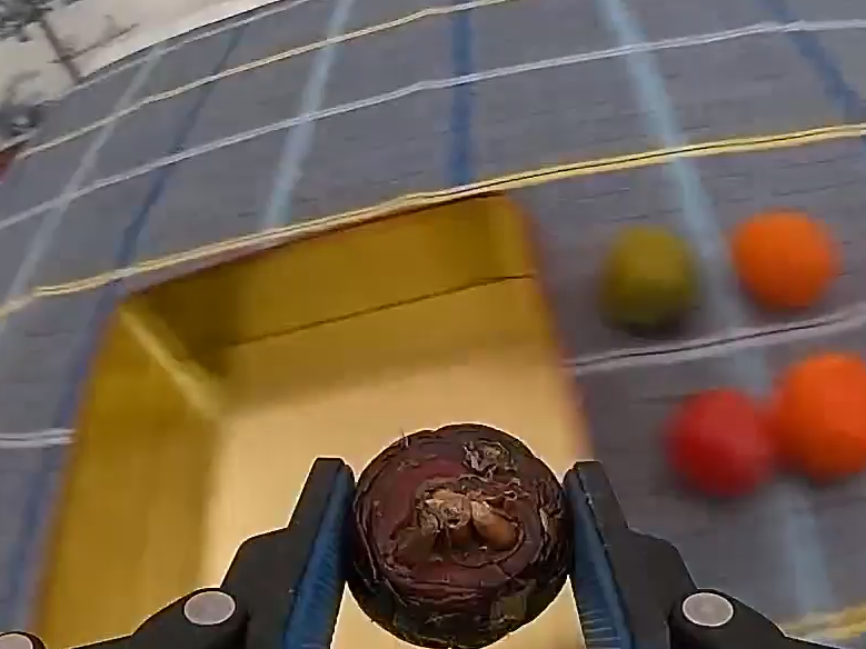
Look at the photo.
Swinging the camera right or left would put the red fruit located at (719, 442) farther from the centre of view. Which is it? left
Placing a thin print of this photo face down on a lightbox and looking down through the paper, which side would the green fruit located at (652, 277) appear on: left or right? left
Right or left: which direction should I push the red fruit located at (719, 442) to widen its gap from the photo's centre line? right
